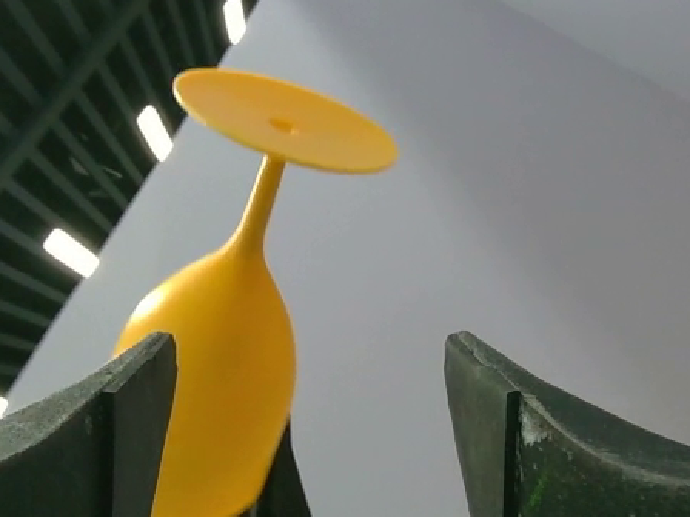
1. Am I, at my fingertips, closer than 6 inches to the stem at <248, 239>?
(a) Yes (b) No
(a) Yes
